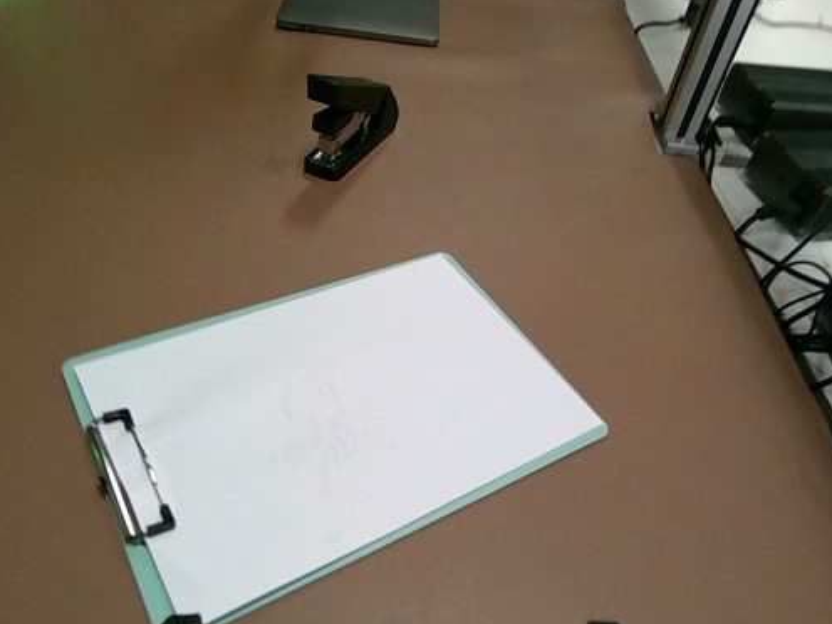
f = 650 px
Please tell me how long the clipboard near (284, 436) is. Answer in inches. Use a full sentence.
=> The maximum extent of the clipboard near (284, 436) is roughly 12.1 in.
